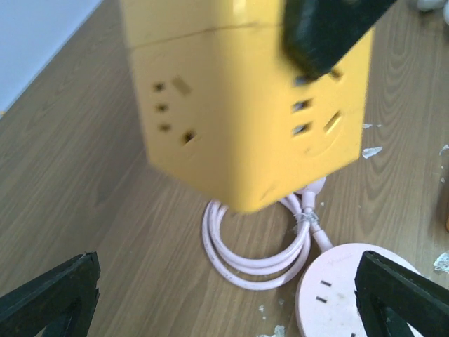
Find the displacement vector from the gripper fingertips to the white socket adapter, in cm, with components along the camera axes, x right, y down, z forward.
(7.7, 6.9, 11.0)
